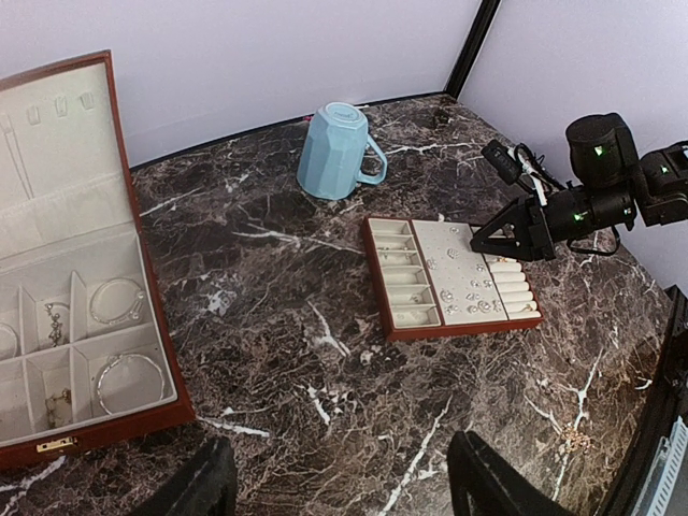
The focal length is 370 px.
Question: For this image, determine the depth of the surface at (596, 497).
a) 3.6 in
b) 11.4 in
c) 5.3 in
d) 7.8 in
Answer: b

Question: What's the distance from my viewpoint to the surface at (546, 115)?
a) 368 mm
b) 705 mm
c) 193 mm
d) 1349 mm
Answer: b

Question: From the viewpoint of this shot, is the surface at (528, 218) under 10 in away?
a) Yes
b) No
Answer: b

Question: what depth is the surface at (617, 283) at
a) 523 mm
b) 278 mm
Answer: a

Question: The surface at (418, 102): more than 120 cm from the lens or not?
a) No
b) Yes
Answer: a

